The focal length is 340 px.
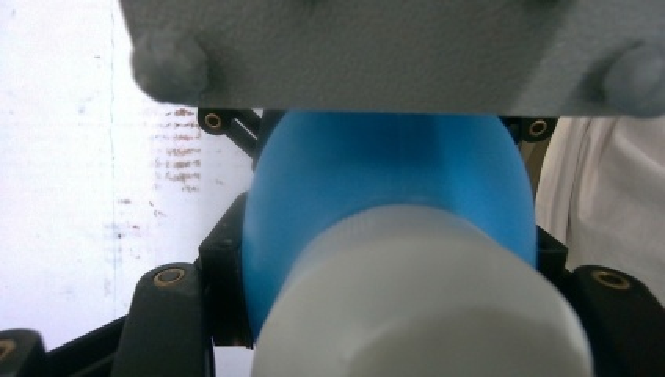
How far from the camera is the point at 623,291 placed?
0.073 m

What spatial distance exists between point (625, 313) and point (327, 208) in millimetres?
63

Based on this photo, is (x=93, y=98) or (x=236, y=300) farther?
(x=93, y=98)

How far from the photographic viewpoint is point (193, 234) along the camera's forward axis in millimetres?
304

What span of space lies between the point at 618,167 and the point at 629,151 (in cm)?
1.6

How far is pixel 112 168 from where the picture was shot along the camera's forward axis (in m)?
0.297

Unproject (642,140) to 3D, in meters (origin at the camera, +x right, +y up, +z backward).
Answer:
(0.281, 0.044, -0.307)

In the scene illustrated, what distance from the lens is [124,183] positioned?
0.980 feet

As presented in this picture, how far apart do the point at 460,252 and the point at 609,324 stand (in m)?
0.035

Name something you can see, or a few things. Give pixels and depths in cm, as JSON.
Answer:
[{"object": "bottle", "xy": [392, 189], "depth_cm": 7.0}]

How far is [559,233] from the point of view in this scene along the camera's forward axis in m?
0.366

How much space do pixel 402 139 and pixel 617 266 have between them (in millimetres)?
357

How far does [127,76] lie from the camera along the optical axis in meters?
0.290

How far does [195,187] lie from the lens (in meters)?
0.300

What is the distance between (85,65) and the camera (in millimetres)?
288

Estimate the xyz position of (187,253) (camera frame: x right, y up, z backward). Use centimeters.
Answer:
(-13.1, -5.8, -30.6)

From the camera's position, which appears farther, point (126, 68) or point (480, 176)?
point (126, 68)

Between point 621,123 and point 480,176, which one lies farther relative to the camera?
point 621,123
